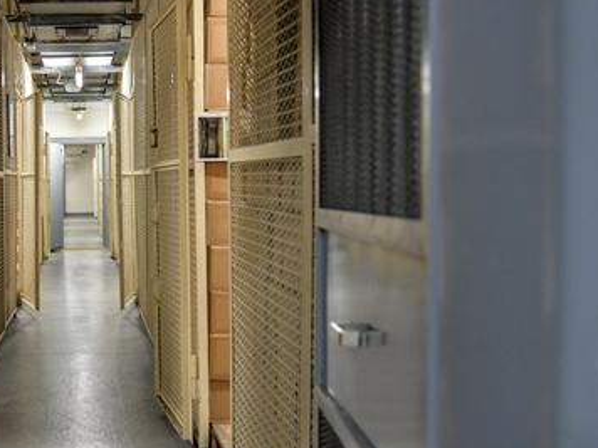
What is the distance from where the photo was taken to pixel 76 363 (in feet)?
22.1

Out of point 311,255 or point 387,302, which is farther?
point 311,255

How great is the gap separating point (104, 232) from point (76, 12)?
10943 mm

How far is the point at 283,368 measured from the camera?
101 inches

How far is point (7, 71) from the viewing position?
7565mm

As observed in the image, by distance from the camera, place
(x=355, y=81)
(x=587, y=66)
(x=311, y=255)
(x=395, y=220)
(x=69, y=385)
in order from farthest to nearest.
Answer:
(x=69, y=385), (x=311, y=255), (x=355, y=81), (x=395, y=220), (x=587, y=66)

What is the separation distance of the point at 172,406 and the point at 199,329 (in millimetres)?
725

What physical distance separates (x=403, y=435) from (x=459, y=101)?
58 cm

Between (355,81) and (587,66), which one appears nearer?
(587,66)

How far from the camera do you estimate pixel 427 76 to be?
3.40ft

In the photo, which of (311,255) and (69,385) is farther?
(69,385)

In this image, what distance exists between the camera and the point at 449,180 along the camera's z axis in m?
0.99

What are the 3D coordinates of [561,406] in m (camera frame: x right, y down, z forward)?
(0.24, 0.17, 0.91)

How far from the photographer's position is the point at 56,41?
34.5ft

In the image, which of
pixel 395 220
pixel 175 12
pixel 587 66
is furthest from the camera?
pixel 175 12

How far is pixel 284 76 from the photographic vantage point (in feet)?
8.11

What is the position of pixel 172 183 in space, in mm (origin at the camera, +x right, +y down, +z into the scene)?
(-720, -229, 5140)

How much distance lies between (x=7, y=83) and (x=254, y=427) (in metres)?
5.36

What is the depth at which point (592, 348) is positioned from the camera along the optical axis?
909mm

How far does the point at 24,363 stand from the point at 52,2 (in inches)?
153

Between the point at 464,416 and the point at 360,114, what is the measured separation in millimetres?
812

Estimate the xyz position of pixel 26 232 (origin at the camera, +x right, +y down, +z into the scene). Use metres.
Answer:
(-2.98, 0.09, 9.68)

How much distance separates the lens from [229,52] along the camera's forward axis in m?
3.33
